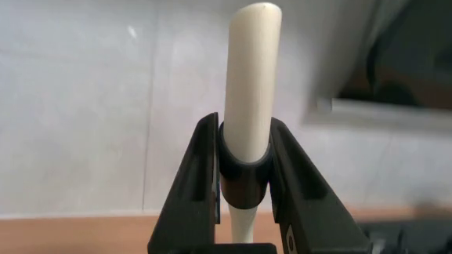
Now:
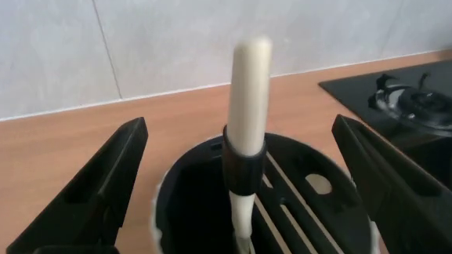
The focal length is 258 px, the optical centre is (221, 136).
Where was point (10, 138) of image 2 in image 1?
[41, 240]
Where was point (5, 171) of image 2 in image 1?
out of view
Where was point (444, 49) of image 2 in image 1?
[418, 205]
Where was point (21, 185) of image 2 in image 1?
out of view
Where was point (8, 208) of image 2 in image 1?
out of view
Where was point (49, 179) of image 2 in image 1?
out of view
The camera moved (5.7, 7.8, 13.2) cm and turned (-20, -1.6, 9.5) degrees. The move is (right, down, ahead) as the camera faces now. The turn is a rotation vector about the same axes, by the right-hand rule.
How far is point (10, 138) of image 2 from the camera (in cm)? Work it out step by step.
In image 1: (41, 240)
Lens distortion: small
With the camera's turn undone = (41, 240) rotated by (20, 1.6, -9.5) degrees = (77, 168)
Shift in x = 77 − 10 = 67 px
Pixels from centre = 77 − 221 = -144 px
Depth = (focal length × move right − pixels from centre × move ahead) / shift = (258 × 5.7 − (-144) × 13.2) / 67 = (1470.6 − (-1900.8)) / 67 = 3371.4 / 67 = 50.3 cm
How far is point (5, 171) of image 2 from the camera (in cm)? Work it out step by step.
In image 1: out of view, so can't triangulate
Estimated depth ≈ 43.9 cm
